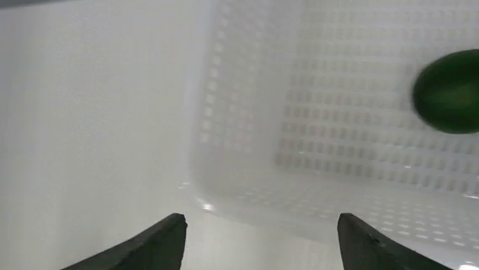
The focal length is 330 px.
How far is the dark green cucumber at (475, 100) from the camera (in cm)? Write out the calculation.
Real size ≈ 6.3 cm
Edges: (475, 50), (475, 132)
Size in pixels = 132 - 50 = 82 px
Depth = focal length * real size / size in pixels = 330 * 6.3 / 82 = 25.4 cm
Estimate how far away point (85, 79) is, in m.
0.426
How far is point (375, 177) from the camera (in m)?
0.295
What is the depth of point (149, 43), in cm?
39.5
